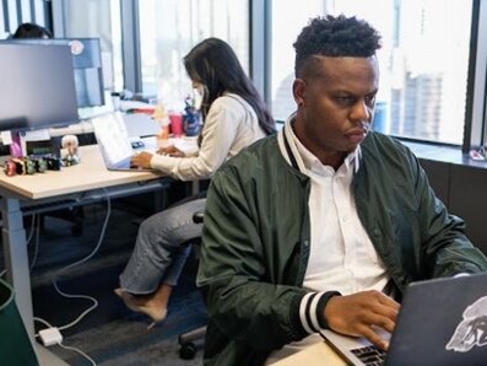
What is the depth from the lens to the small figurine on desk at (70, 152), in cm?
290.4
